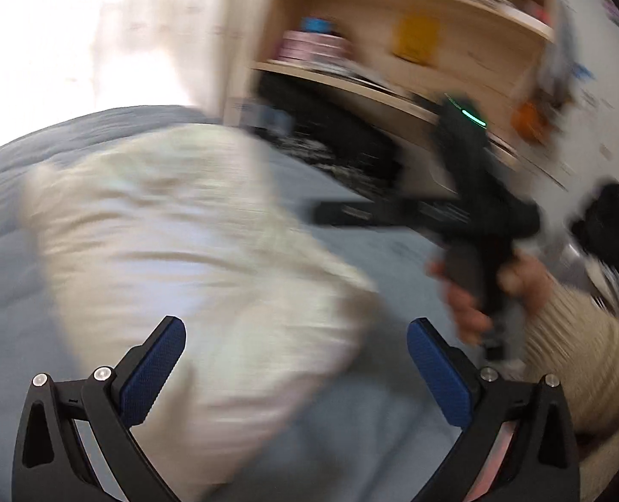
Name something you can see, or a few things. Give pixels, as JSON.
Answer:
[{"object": "ribbed cream sleeve", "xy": [581, 353]}]

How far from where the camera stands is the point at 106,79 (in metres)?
0.875

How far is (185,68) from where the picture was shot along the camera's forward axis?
45.19 inches

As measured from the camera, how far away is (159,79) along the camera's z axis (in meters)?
1.094

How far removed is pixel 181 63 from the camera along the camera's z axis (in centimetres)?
111.0

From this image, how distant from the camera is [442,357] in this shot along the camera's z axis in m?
0.083
